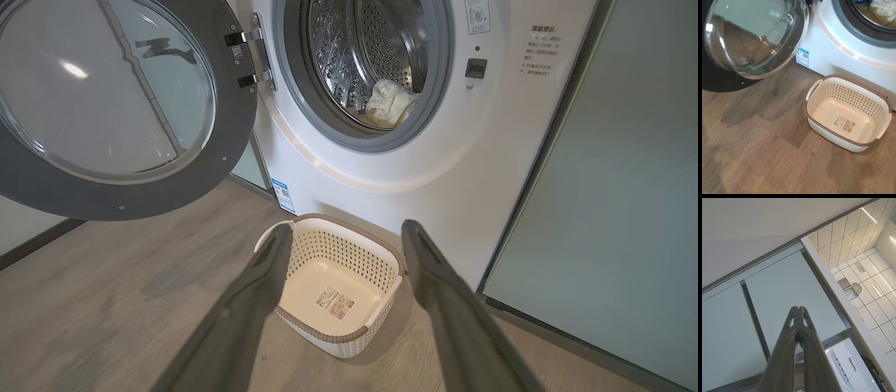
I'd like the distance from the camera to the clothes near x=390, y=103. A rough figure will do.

Approximately 62 centimeters.

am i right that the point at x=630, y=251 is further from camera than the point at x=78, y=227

nope

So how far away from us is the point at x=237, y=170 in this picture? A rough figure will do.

Maybe 91 centimeters.

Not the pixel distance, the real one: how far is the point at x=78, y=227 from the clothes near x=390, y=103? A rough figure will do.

My estimate is 119 centimeters.

